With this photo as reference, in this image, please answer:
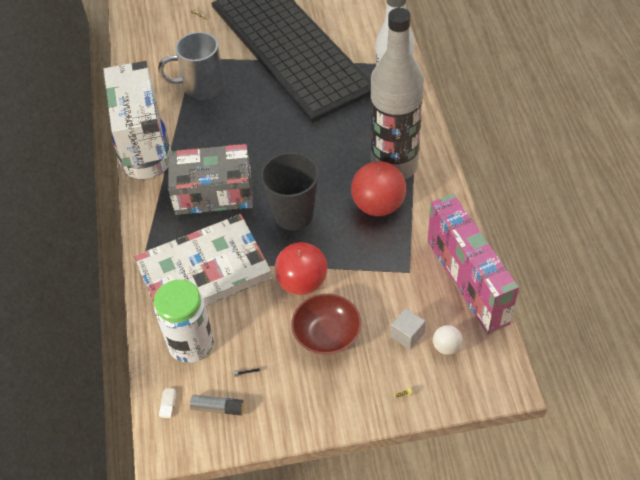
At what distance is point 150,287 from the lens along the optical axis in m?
1.320

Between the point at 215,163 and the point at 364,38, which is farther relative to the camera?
the point at 364,38

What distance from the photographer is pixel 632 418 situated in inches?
79.39

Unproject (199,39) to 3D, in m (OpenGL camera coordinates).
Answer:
(-0.204, 0.339, -1.547)

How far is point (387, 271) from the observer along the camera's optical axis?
4.405 feet

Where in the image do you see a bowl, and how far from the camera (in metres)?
(326, 324), 1.291 metres

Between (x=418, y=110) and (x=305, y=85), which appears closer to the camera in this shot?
(x=418, y=110)

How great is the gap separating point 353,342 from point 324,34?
0.638 m

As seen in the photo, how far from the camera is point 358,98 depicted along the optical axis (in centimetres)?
154.3

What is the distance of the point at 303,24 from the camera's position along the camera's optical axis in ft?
5.396

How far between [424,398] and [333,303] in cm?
18.7

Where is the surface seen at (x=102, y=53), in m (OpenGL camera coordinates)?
(-0.664, 0.569, -2.793)

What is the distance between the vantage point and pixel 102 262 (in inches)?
91.74

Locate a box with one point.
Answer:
(210,179)

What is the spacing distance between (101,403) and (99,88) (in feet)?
3.441

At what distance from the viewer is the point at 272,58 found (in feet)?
5.236

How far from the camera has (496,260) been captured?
1230mm

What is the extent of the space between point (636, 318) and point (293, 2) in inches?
44.09
